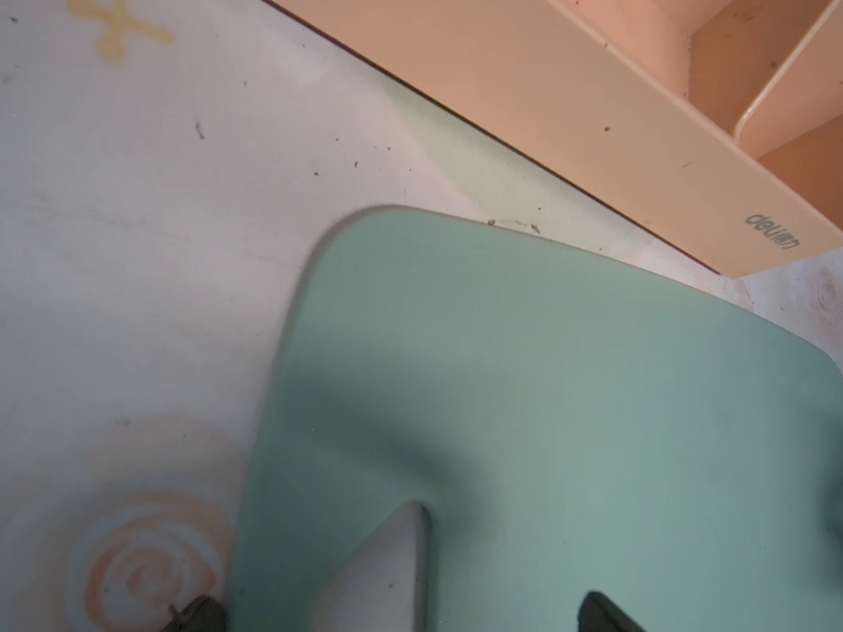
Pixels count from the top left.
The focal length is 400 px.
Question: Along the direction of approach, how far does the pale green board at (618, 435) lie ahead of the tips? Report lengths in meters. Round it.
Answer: 0.07

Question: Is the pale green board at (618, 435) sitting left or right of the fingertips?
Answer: right

